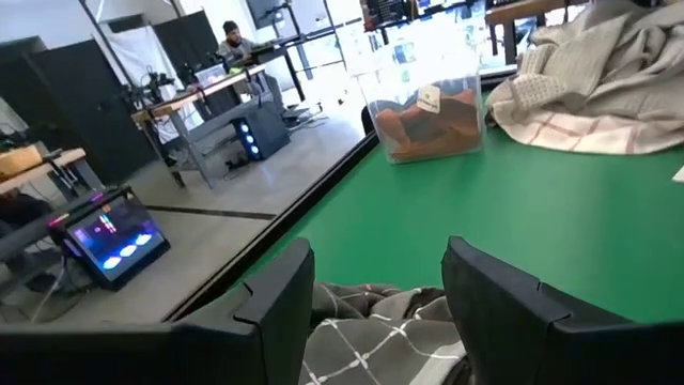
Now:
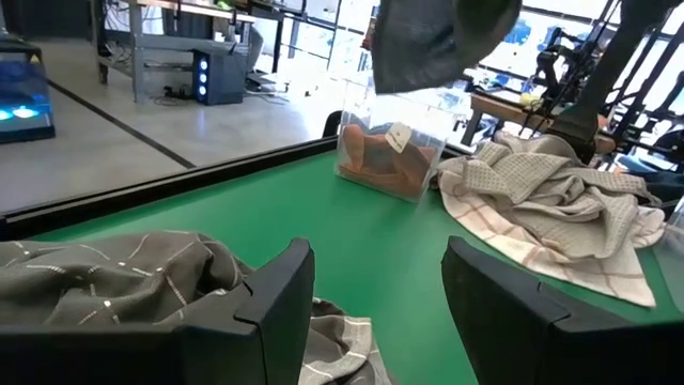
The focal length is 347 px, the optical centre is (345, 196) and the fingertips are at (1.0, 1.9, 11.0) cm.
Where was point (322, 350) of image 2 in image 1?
[441, 334]
